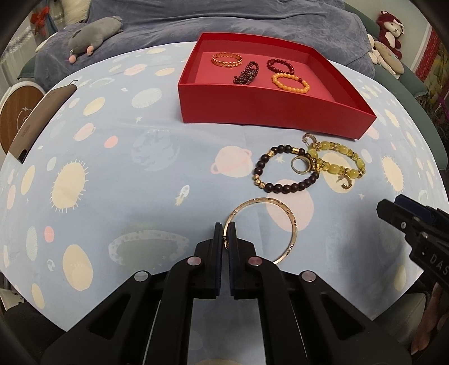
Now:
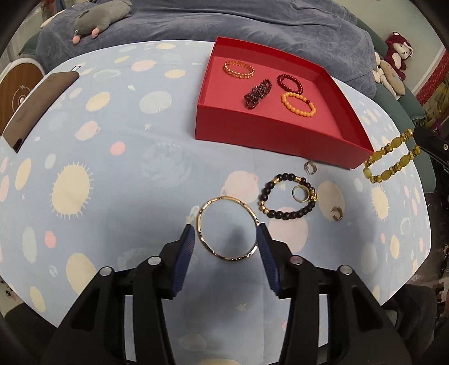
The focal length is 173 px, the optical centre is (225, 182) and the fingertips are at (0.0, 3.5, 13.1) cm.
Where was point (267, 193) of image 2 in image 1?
[261, 166]
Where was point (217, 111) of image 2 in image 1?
[200, 88]
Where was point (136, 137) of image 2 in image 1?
[128, 130]
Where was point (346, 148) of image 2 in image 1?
[346, 115]
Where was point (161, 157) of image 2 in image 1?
[151, 143]
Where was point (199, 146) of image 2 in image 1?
[187, 129]
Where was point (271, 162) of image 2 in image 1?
[264, 136]
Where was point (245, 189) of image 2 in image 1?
[237, 164]
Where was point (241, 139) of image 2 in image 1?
[230, 117]
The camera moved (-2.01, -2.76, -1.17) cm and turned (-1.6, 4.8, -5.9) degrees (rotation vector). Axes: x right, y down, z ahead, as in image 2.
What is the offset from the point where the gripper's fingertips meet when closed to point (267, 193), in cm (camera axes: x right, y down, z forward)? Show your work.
Match in image 1: (261, 166)
Lens distortion: small
With the camera's turn undone = (261, 166) rotated by (1.6, -4.8, 5.9) degrees = (248, 164)
Disparity in y = 164 - 193 = -29 px
Pixels from centre = 164 - 182 = -18 px
Depth = (focal length * move down - pixels from centre * move ahead) / disparity = (173 * (-2.76) - (-18) * (-1.17)) / (-29) = (-477.48 - 21.06) / (-29) = -498.54 / (-29) = 17.2 cm
Right of the camera = (x - centre x) * depth / focal length = (267 - 225) * 17.2 / 173 = 4.2 cm
Down from the camera = (y - centre y) * depth / focal length = (193 - 182) * 17.2 / 173 = 1.1 cm
From the fingertips = (right, down, depth) - fingertips = (4.2, 1.1, 17.2) - (0.0, 3.5, 13.1) = (4.2, -2.4, 4.1) cm
Would closing now pinch that exact spot? no
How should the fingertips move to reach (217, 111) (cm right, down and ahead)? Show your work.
Match in image 1: (200, 88)
Lens distortion: too large to triangulate
Depth by eye ≈ 14.6 cm
Right of the camera ≈ -0.7 cm
Down from the camera ≈ -6.4 cm
From the fingertips = (right, down, depth) - fingertips = (-0.7, -6.4, 14.6) - (0.0, 3.5, 13.1) = (-0.7, -9.9, 1.5) cm
Would closing now pinch that exact spot? no
